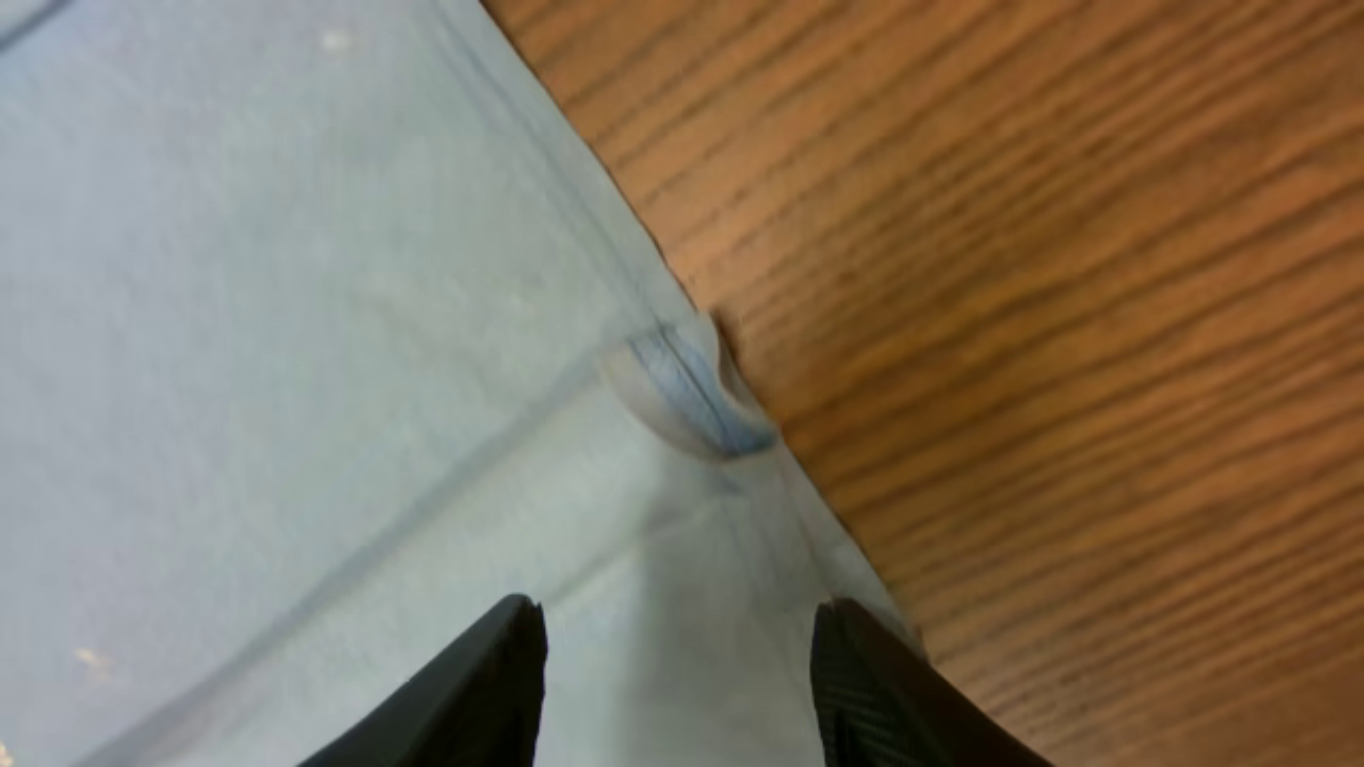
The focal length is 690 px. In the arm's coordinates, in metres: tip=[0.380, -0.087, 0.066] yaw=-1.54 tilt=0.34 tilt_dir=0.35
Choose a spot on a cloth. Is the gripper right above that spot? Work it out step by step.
Cloth: at (329, 256)
Spot straight below the gripper: (711, 493)
Gap right in the picture ≈ -0.099 m
Gap up in the picture ≈ 0.058 m
Picture right, in the arm's axes = (cos(yaw), sin(yaw)) = (cos(-1.54), sin(-1.54)) = (0.031, -1.000)
Picture up, in the arm's axes = (-sin(yaw), cos(yaw)) = (1.000, 0.031)
Move = gap right × picture right + gap up × picture up = -0.099 × (0.031, -1.000) + 0.058 × (1.000, 0.031) = (0.055, 0.101) m
New position = tip + move = (0.380, -0.087) + (0.055, 0.101) = (0.435, 0.014) m
Length of the move = √(0.055² + 0.101²) = 0.115 m
Lined up (within 0.02 m)? 0.115 ≥ 0.02, so no
